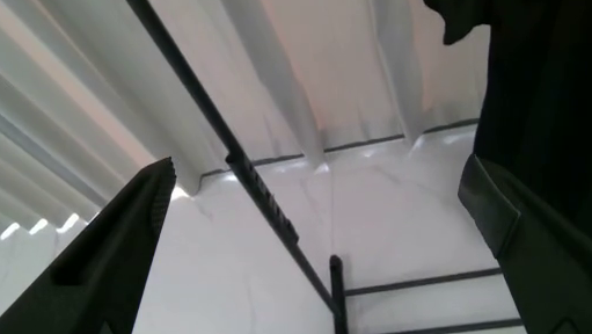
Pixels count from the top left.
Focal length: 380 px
Which is farther out, pixel (x=270, y=204) or pixel (x=143, y=41)?
=> pixel (x=143, y=41)
Which is farther out, pixel (x=44, y=172) or pixel (x=246, y=19)?
=> pixel (x=44, y=172)
what depth is pixel (x=287, y=63) at
Answer in m. Roughly is fine.
=> 1.3
